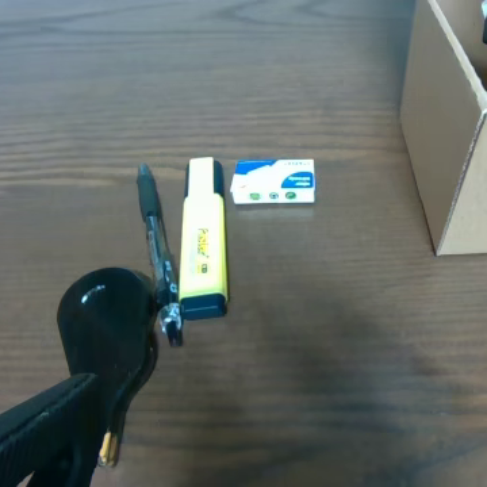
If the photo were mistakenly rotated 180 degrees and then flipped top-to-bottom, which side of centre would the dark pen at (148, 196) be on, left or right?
right
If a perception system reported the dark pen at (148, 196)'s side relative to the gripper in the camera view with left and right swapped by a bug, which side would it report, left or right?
right
